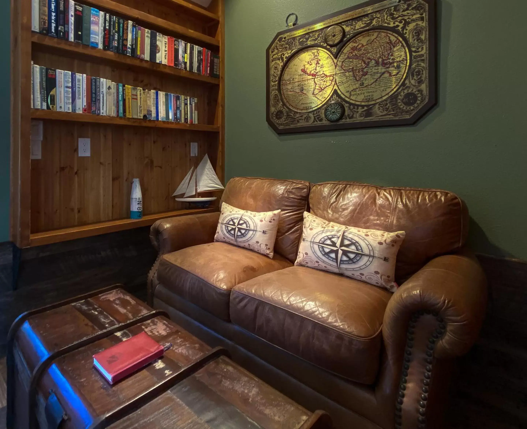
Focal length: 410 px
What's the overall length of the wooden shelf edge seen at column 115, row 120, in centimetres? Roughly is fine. 98 cm
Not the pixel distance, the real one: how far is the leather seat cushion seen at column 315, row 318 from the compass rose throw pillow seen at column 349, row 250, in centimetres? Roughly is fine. 38 cm
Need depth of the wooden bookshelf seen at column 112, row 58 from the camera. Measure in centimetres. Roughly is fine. 213 cm
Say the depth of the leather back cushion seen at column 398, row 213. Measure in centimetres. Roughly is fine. 171 cm
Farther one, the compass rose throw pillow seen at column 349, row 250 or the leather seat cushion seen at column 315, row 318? the compass rose throw pillow
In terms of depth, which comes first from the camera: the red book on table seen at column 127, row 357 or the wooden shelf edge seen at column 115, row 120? the red book on table
